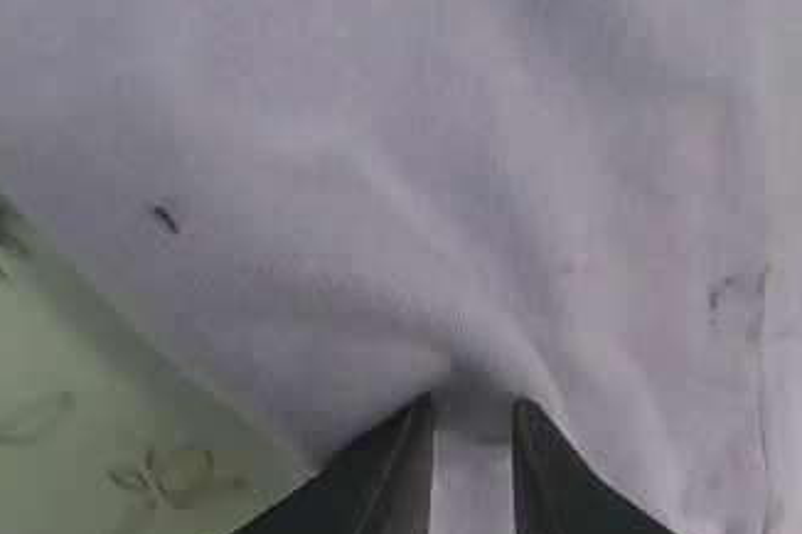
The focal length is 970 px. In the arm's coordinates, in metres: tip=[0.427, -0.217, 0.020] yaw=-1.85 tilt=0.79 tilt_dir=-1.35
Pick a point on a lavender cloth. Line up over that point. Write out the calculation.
Lavender cloth: at (535, 47)
Spot straight below the gripper: (461, 418)
Error right in the image ≈ 0.018 m
Error up in the image ≈ 0.053 m
Image right, in the arm's axes = (cos(yaw), sin(yaw)) = (cos(-1.85), sin(-1.85)) = (-0.276, -0.961)
Image up, in the arm's axes = (-sin(yaw), cos(yaw)) = (0.961, -0.276)
Move = error right × image right + error up × image up = 0.018 × (-0.276, -0.961) + 0.053 × (0.961, -0.276) = (0.046, -0.032) m
New position = tip + move = (0.427, -0.217) + (0.046, -0.032) = (0.473, -0.249) m
Length of the move = √(0.046² + (-0.032)²) = 0.056 m
Lined up before the move (within 0.02 m)? 0.056 ≥ 0.02, so no
